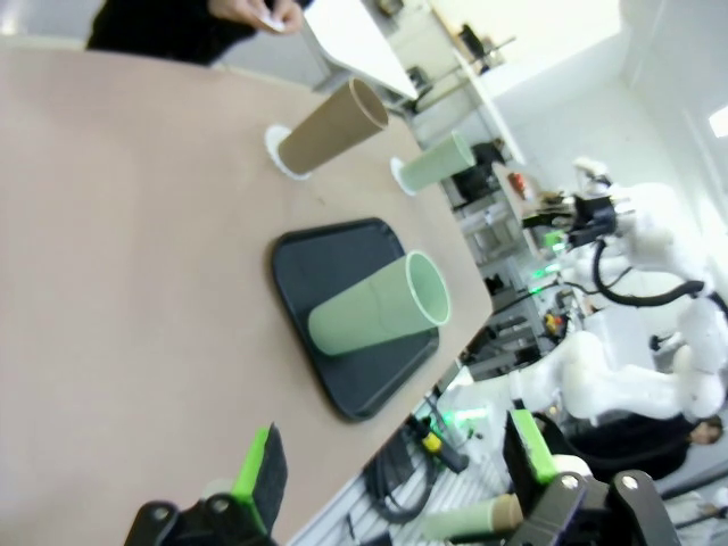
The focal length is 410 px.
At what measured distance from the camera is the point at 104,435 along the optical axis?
270mm

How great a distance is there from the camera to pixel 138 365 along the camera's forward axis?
1.048 feet

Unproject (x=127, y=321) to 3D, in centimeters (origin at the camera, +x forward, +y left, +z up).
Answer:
(32.7, 21.0, -3.8)

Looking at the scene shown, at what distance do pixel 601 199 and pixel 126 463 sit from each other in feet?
2.609

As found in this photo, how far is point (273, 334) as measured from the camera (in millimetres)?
462

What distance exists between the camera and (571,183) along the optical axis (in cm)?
428.9

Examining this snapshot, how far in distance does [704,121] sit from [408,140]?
325.5cm

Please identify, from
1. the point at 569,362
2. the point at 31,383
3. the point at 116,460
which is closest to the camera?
the point at 31,383

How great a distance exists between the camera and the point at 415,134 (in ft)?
12.816

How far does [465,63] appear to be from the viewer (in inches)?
124.38

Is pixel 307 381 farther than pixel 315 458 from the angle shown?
Yes

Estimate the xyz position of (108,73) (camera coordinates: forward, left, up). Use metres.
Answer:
(0.385, 0.306, 0.246)

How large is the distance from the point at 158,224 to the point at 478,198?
10.478ft

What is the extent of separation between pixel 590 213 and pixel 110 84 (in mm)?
761

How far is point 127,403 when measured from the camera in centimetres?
29.8

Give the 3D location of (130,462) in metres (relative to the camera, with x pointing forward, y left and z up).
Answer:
(0.278, 0.192, -0.150)

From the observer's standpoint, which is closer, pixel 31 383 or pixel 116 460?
pixel 31 383

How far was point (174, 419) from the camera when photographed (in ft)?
1.076

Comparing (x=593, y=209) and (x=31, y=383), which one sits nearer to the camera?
(x=31, y=383)

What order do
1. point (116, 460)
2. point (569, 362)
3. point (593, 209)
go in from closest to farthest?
1. point (116, 460)
2. point (593, 209)
3. point (569, 362)

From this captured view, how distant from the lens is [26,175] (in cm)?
27.8

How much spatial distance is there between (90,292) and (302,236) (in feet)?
0.982

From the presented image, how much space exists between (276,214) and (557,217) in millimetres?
511
